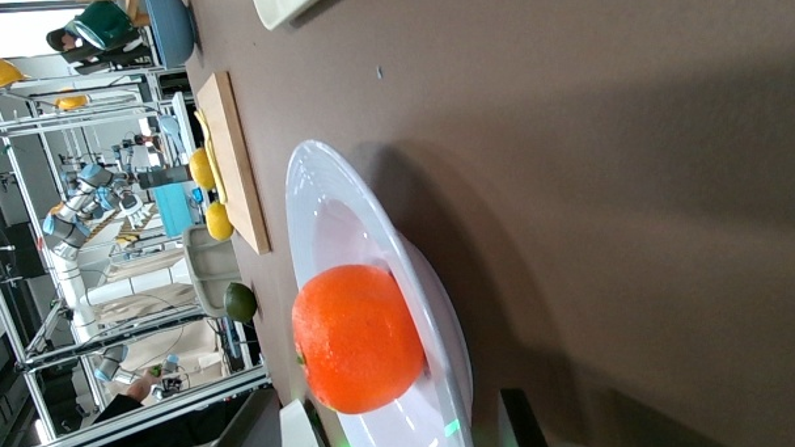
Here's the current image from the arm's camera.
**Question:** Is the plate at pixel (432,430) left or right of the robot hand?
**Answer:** Right

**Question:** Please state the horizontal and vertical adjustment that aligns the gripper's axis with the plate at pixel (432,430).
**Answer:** 0.017 m to the right; 0.059 m down

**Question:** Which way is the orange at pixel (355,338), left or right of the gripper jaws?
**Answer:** Left

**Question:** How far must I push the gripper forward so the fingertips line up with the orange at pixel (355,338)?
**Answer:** Around 0.071 m

